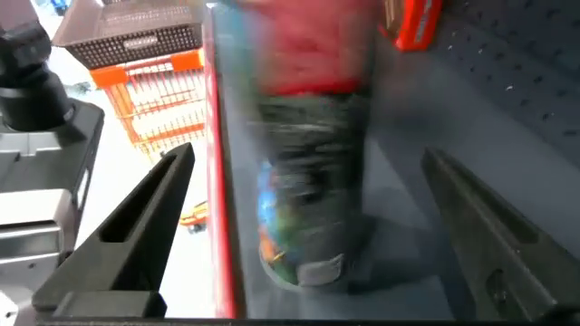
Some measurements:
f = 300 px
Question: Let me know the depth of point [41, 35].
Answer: 38.6 cm

